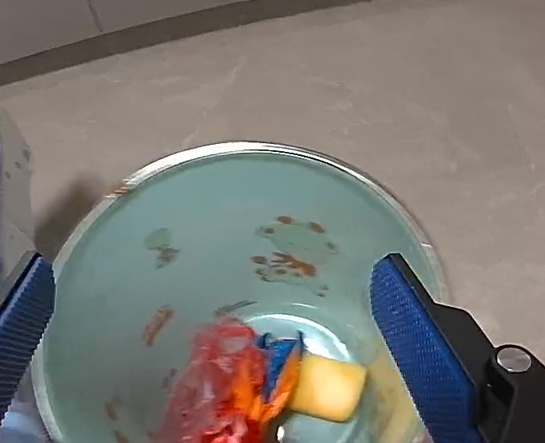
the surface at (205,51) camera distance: 1.11 metres.
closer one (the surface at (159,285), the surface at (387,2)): The surface at (159,285).
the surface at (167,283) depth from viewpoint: 0.35 metres.
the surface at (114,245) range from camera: 0.29 metres.
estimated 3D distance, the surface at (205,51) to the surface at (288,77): 0.24 metres.
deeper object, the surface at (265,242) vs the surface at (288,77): The surface at (288,77).
